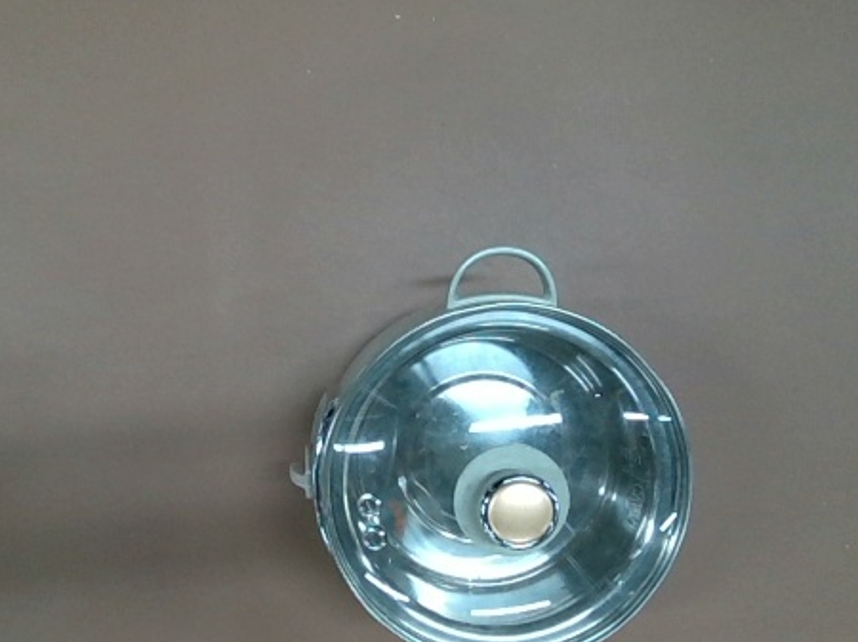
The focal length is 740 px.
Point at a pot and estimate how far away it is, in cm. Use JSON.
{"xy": [506, 505], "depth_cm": 43.3}
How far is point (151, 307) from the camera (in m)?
0.60
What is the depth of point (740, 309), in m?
0.59
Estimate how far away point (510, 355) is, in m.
0.56
